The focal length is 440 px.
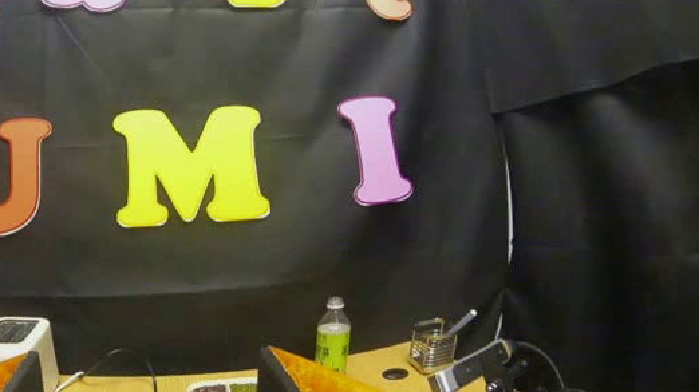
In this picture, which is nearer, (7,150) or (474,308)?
(7,150)

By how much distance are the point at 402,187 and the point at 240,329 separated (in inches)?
20.61

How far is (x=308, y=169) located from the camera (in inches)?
38.43

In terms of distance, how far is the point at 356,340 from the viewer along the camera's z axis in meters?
0.961

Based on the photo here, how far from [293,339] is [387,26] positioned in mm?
919

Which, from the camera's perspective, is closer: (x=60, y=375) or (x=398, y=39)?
(x=60, y=375)

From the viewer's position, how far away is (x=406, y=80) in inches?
42.33

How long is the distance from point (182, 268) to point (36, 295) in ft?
1.088

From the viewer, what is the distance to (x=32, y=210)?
0.704 m

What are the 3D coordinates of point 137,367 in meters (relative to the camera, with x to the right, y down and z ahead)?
(-0.423, 0.443, 0.789)

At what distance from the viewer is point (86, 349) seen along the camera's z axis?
0.742 metres

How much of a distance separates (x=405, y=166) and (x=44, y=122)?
0.846 meters

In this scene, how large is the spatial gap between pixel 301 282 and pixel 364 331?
0.677ft

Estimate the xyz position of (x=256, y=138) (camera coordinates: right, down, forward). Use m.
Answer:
(-0.207, -0.147, 0.940)

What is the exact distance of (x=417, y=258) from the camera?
1034 millimetres

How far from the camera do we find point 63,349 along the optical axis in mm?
718

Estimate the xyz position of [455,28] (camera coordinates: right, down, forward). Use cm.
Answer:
(35.8, -52.2, 115.7)

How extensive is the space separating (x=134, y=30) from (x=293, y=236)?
65.8 cm

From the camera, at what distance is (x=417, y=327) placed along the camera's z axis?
820mm

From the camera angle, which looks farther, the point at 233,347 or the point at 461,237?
the point at 461,237

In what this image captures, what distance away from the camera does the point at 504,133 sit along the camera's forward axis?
114.2 centimetres
